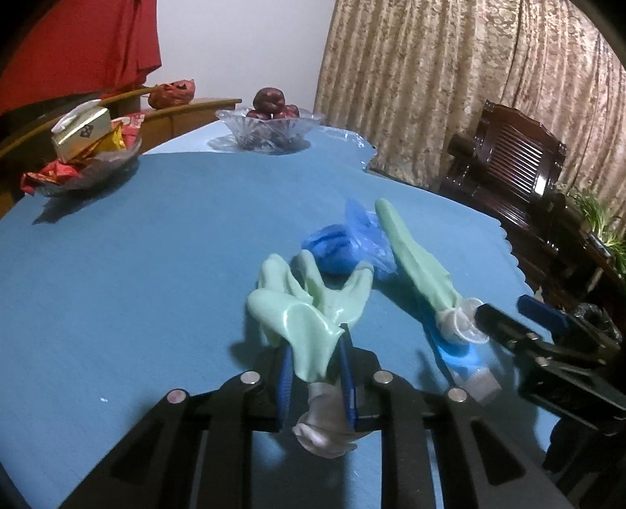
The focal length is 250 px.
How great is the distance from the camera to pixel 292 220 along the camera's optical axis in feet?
0.980

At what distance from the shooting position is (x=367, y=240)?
0.657ft

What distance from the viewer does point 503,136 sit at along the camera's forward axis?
1169 millimetres

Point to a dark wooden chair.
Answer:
(515, 163)

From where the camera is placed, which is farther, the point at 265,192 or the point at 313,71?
the point at 313,71

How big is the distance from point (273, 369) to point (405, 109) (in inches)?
87.89

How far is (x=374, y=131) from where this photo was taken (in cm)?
197.9

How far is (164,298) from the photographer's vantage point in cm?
18.4

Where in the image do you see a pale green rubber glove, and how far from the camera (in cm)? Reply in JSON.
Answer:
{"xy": [304, 311], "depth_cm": 10.9}

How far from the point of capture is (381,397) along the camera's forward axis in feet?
0.223

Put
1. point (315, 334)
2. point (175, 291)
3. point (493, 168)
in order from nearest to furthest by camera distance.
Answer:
point (315, 334) → point (175, 291) → point (493, 168)

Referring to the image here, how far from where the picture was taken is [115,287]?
18.0 centimetres

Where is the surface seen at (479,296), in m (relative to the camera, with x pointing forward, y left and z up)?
(0.237, -0.196, -0.046)

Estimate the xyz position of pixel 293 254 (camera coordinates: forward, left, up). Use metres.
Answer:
(0.251, 0.019, 0.000)

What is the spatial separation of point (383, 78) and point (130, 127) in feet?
6.817

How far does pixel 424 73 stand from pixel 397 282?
83.89 inches

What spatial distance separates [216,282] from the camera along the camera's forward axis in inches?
8.14

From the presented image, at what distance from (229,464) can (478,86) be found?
2.187m

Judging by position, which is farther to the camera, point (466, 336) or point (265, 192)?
point (265, 192)
